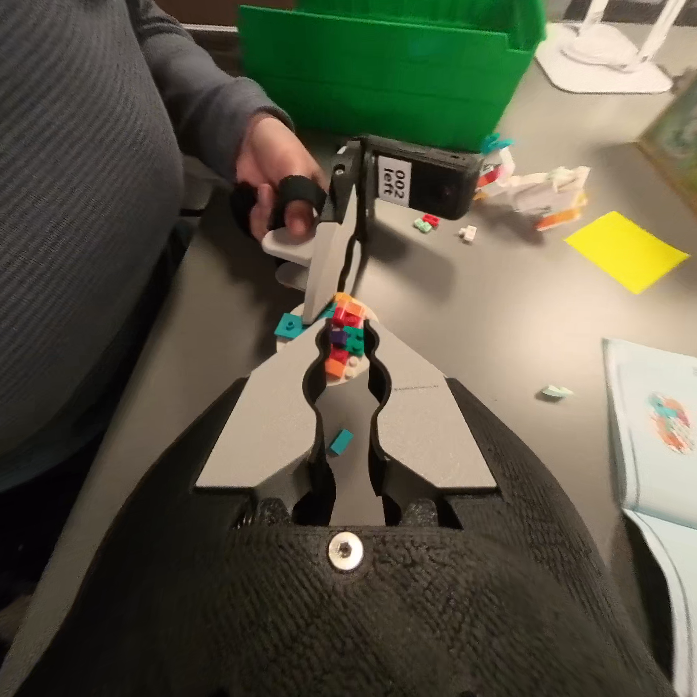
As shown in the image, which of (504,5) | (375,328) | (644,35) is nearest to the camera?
(375,328)

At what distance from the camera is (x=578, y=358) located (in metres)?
0.23

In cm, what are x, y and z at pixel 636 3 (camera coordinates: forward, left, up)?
(110.0, -108.3, 129.8)

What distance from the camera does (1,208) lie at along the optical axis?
0.13 metres

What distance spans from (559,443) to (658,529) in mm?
61

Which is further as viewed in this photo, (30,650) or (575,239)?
(575,239)

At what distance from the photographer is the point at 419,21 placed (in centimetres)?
39.3

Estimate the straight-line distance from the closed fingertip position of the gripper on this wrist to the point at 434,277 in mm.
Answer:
144

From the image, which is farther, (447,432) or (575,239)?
(575,239)

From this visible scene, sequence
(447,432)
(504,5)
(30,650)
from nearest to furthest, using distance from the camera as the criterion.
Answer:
(447,432) < (30,650) < (504,5)

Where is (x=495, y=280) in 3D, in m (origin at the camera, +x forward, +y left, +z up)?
(0.263, -0.132, 0.061)

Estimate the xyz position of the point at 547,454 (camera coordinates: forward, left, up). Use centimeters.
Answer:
(19.8, -13.5, -7.2)

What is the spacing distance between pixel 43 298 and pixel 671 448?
389 mm

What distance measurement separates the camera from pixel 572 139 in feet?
1.18

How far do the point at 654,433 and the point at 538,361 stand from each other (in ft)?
0.27

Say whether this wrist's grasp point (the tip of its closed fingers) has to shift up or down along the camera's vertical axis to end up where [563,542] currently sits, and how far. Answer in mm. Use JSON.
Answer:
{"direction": "down", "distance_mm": 50}

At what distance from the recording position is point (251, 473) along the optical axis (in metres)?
0.07

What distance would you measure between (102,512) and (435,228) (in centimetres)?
34.4

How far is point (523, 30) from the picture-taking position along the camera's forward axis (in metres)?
0.31

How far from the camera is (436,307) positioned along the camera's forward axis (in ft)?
0.82

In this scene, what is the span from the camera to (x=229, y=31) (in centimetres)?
177.3

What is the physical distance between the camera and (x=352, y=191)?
0.642 feet

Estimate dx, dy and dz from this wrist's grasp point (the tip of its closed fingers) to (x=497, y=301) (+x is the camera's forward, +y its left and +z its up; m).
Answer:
(0.100, -0.130, 0.028)

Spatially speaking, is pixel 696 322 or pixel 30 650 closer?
pixel 30 650

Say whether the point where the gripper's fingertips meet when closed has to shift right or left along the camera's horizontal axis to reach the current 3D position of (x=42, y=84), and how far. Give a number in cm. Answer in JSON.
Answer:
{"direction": "left", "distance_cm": 14.3}

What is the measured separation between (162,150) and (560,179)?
1.041 feet

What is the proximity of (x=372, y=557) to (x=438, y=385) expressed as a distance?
0.181 ft
